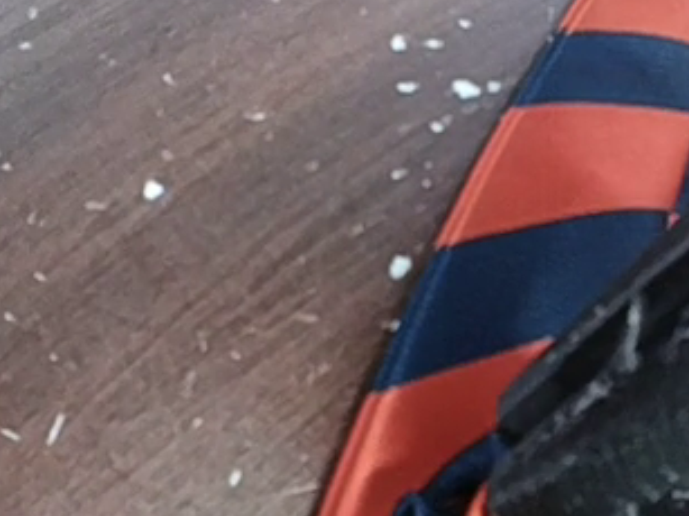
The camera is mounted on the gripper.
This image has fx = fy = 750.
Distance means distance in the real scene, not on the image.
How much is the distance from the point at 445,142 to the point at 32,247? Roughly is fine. Approx. 3 inches.
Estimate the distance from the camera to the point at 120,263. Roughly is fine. Approx. 4 inches.
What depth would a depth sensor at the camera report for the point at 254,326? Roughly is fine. Approx. 4 inches.
